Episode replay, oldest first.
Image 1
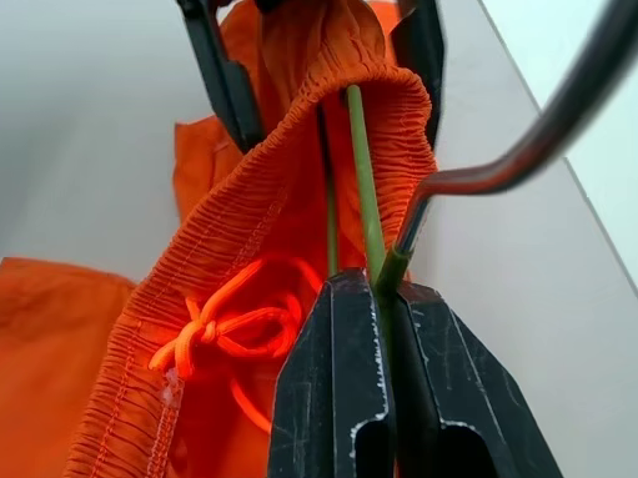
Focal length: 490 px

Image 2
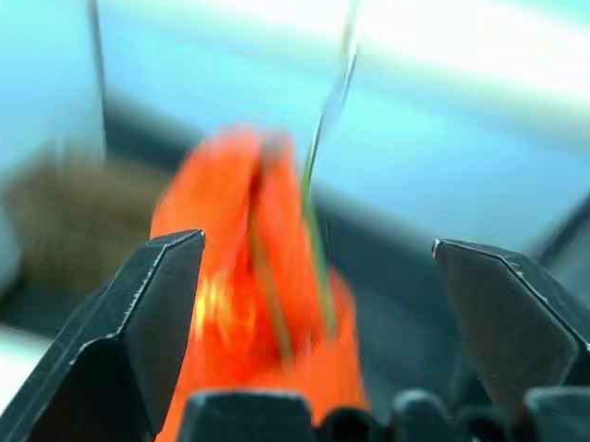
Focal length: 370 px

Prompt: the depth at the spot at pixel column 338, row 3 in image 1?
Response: approx. 16.4 centimetres

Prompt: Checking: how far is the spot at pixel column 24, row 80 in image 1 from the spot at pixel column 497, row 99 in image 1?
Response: approx. 32.0 centimetres

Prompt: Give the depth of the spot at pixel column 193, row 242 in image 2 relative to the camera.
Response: approx. 9.7 centimetres

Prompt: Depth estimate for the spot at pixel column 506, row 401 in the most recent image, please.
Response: approx. 7.3 centimetres

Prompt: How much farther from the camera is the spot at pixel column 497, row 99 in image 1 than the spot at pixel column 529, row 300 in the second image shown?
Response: 27.4 centimetres

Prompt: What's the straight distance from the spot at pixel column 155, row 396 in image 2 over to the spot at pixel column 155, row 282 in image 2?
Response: approx. 2.1 centimetres

